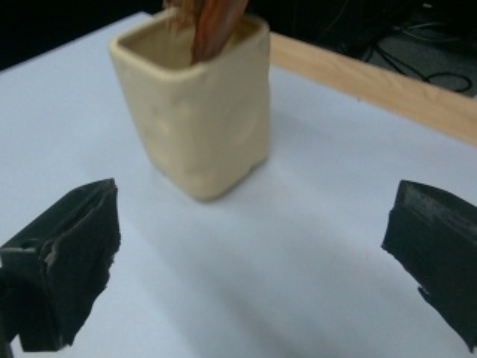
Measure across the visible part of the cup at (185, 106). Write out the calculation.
Physical size ≈ 9.7 cm
Edges: (128, 106), (269, 106)
Size in pixels = 269 − 128 = 141 px
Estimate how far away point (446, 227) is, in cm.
7.2
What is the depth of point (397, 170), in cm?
25.1
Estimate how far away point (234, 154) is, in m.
0.228
